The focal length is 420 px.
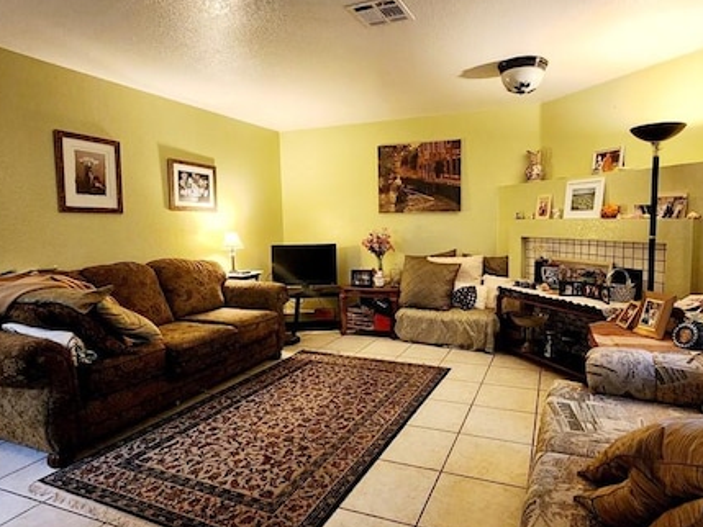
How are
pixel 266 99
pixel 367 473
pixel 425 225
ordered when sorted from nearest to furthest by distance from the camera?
pixel 367 473
pixel 266 99
pixel 425 225

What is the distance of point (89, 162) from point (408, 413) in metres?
2.93

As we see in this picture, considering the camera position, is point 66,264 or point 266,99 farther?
point 266,99

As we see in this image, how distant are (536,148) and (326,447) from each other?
343 centimetres

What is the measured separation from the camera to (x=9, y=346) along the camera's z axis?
2277mm

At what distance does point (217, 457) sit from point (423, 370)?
1.71m

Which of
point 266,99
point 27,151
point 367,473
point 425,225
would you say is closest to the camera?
point 367,473

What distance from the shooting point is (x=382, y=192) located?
16.0ft

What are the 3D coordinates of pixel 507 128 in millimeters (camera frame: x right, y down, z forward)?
(1626, -1392, 4208)

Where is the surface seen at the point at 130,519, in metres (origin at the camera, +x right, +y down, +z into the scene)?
(-0.90, 1.07, 1.88)

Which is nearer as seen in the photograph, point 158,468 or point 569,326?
point 158,468

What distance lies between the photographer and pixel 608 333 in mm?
2438

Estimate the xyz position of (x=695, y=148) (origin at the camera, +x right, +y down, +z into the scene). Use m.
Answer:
(2.41, -0.81, 2.71)

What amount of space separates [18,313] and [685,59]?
4.48 m

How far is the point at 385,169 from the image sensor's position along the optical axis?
15.9ft

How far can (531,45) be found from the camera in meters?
2.69

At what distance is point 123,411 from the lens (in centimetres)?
264

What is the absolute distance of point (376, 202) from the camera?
196 inches

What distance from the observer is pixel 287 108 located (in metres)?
4.35

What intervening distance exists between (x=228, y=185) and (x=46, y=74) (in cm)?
180

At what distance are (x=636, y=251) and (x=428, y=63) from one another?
6.91 ft

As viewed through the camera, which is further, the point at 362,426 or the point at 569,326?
the point at 569,326

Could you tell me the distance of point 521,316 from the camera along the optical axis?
364cm
